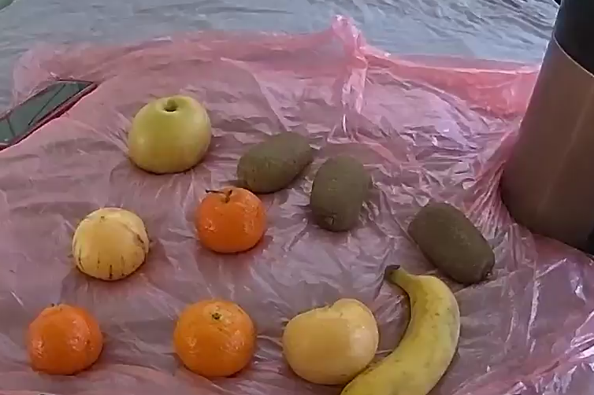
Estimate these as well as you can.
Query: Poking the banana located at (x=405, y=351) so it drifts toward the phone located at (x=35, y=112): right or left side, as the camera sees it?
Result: right
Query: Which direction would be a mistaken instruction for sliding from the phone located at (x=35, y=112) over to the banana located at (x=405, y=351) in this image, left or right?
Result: left
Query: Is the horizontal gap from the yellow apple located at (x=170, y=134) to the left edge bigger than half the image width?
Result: no
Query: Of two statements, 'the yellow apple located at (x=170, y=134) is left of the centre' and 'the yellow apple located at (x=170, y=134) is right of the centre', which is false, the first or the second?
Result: the second
